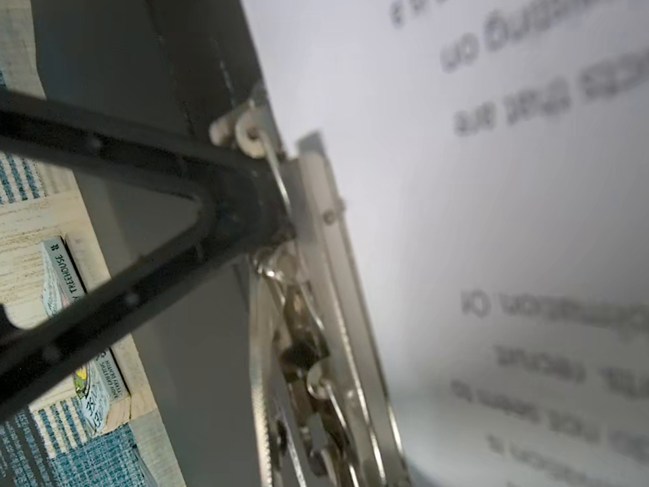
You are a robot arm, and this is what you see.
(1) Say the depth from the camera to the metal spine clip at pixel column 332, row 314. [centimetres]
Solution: It's 8.6 cm away.
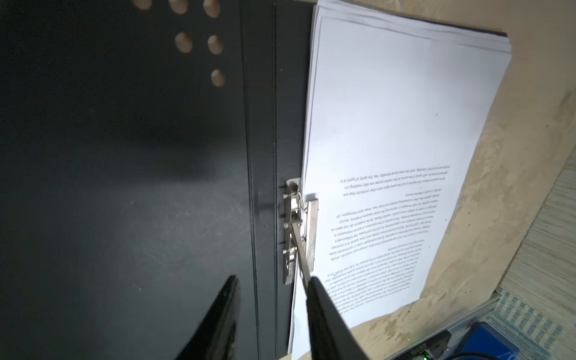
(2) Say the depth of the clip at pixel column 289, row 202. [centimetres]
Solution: It's 15.4 cm away.
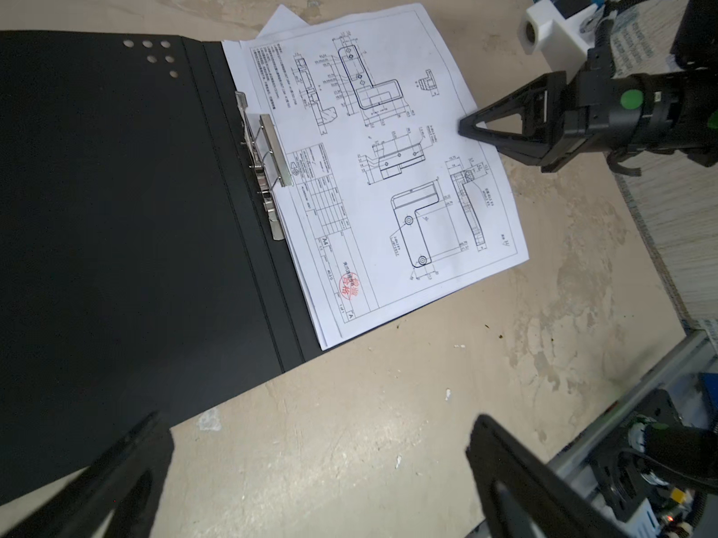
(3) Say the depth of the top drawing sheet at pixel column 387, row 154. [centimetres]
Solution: It's 33.2 cm away.
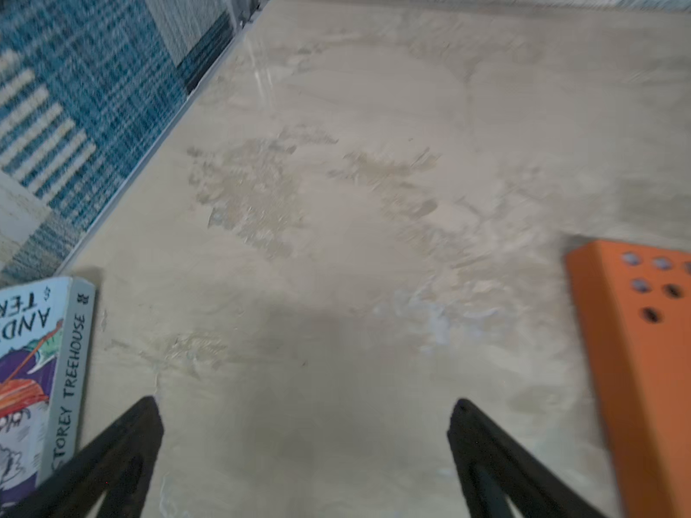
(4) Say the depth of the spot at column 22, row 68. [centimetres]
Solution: It's 18.3 cm away.
